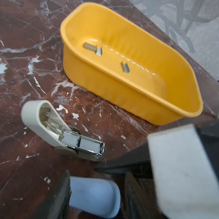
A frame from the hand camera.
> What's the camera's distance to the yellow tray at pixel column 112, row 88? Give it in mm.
About 181 mm
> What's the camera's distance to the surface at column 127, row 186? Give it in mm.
About 84 mm
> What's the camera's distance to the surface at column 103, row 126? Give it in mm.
About 191 mm
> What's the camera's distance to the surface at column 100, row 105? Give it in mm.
About 207 mm
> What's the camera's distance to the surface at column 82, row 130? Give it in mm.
About 174 mm
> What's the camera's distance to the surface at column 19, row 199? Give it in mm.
About 112 mm
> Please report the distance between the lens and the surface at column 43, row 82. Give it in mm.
About 181 mm
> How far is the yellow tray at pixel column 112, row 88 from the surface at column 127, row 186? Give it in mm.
About 124 mm
